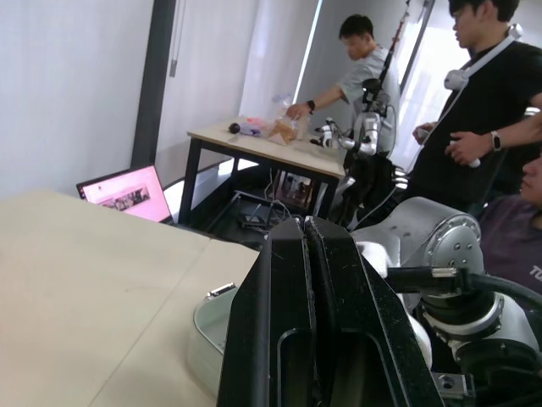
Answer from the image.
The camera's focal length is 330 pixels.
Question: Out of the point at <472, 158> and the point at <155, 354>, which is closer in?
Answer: the point at <155, 354>

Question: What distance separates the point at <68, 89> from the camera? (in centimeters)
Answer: 89.5 cm

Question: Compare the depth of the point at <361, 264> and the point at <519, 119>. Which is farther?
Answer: the point at <519, 119>

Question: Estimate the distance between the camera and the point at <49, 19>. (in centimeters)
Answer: 79.8 cm

